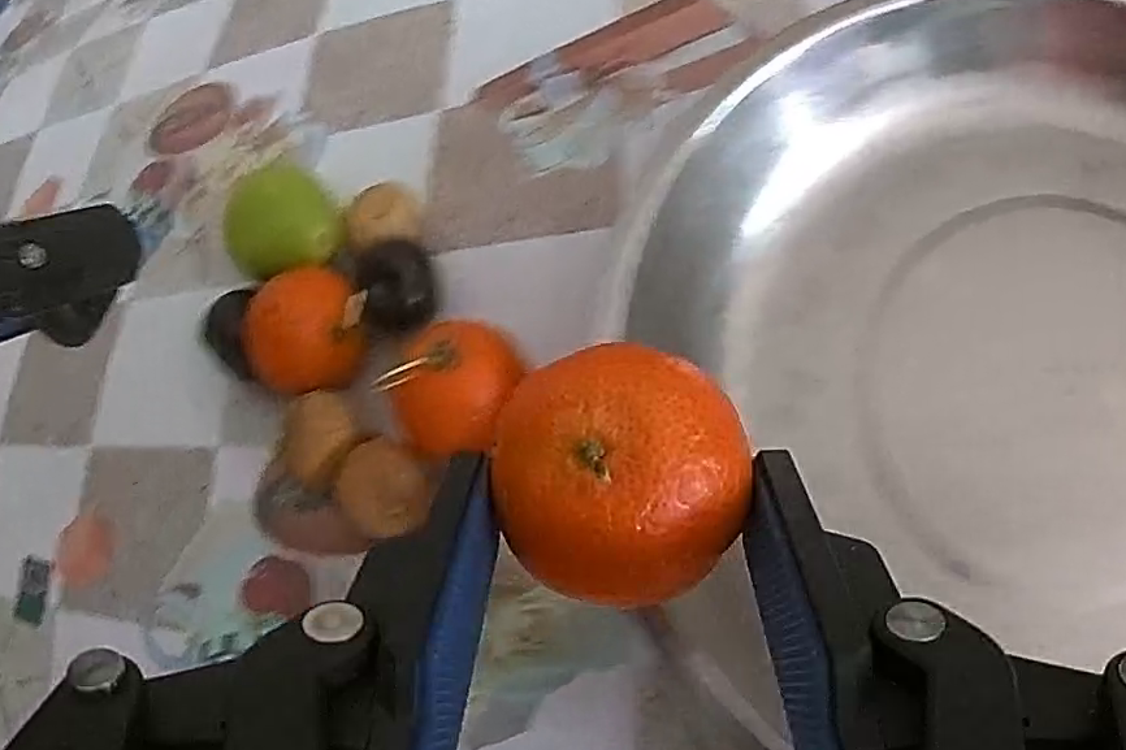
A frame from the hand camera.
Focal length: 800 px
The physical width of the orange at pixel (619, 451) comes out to 37 millimetres.
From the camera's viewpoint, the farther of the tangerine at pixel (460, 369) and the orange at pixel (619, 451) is the tangerine.
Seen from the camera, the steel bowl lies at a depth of 183 millimetres.
